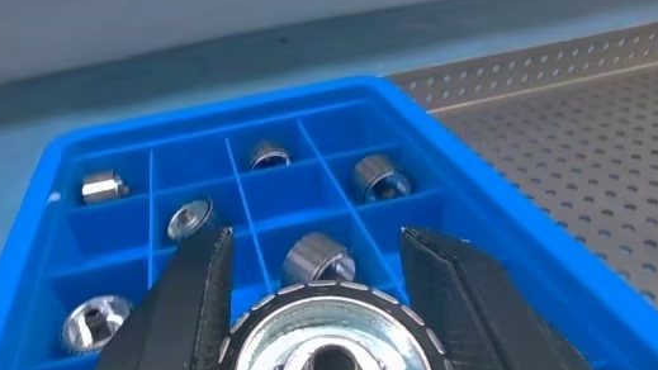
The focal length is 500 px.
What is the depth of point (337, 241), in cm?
25.7
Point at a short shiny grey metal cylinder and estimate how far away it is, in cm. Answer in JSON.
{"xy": [316, 259], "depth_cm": 23.7}
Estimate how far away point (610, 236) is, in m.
0.275
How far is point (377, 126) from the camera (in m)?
0.335
